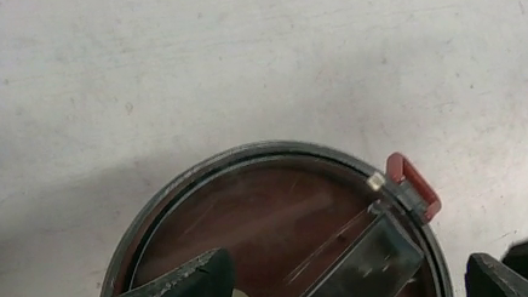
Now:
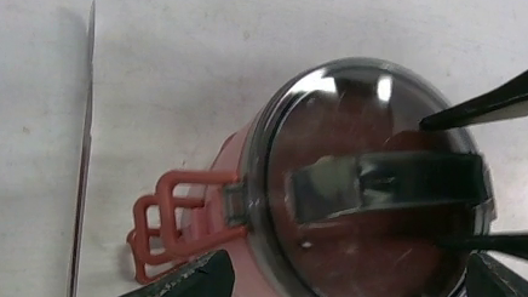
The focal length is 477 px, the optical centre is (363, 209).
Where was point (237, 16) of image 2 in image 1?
[111, 88]
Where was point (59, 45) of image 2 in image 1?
out of view
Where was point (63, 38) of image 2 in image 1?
out of view
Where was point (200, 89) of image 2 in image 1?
[92, 192]
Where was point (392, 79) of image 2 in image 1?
moved
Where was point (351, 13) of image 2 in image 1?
[249, 33]
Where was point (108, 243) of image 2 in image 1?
out of view
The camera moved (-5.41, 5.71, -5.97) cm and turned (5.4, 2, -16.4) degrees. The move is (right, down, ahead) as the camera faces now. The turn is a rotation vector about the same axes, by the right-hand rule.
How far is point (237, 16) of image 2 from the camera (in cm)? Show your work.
Match in image 1: (111, 88)
Lens distortion: small
Without the rotation = (111, 88) rotated by (-5.4, -2, 16.4) degrees = (135, 65)
Shift in x = 135 - 237 = -102 px
Pixels from centre = 135 - 363 = -228 px
Depth = (focal length · move right - pixels from centre · move ahead) / shift = (477 · (-5.41) - (-228) · (-5.97)) / (-102) = (-2580.57 - 1361.16) / (-102) = -3941.73 / (-102) = 38.6 cm
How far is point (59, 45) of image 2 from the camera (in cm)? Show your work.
Match in image 1: out of view, so can't triangulate
Estimated depth ≈ 30.9 cm
